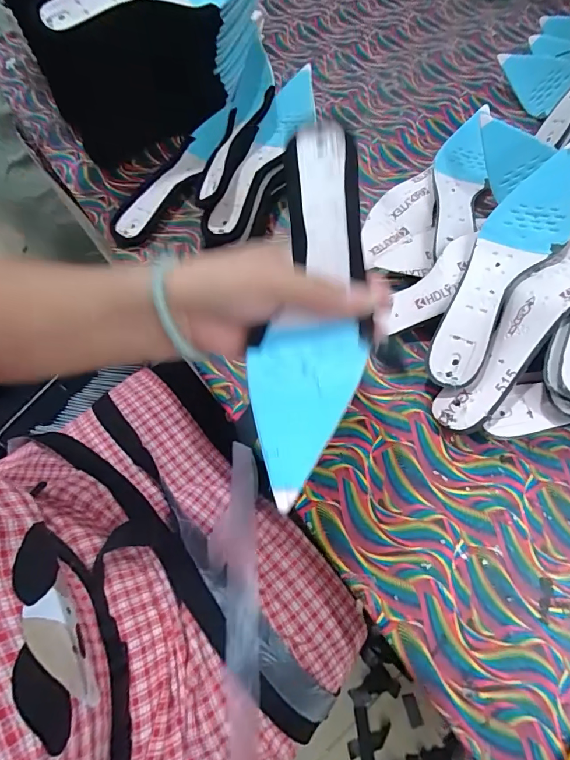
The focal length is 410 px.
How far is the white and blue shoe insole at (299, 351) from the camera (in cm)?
25.8
